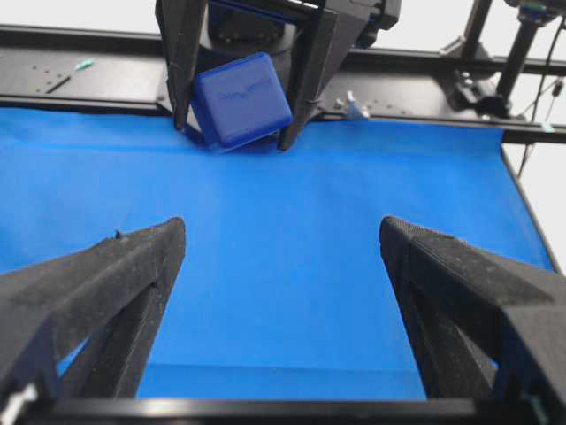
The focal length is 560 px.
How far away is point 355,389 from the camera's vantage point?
43.5 cm

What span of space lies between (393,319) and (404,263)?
361 mm

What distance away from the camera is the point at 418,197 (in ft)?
1.978

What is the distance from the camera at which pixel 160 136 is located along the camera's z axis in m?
0.635

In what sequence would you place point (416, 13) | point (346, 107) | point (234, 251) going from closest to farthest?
point (234, 251), point (346, 107), point (416, 13)

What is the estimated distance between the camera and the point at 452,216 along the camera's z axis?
1.922 ft

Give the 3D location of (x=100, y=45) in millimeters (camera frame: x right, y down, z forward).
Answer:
(-239, -225, 776)

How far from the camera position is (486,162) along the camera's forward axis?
2.155 ft

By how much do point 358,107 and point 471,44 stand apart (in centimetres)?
24.8

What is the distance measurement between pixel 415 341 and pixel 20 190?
0.518 m

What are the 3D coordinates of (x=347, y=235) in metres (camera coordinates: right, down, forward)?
(0.073, 0.027, 0.555)

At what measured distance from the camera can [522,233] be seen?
575mm

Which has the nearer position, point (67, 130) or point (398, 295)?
point (398, 295)

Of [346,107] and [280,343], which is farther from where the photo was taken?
[346,107]

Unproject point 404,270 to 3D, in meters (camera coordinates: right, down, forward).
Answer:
(0.033, 0.016, 0.143)

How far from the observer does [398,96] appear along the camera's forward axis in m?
0.746

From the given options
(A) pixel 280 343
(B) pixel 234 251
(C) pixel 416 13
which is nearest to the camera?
(A) pixel 280 343

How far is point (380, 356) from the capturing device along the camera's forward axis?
18.05 inches

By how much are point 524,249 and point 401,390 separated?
0.717ft

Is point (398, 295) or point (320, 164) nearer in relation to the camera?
point (398, 295)

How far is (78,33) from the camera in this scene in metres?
0.768

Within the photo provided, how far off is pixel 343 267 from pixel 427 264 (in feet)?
1.324

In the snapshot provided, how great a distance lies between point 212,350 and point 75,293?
363 mm
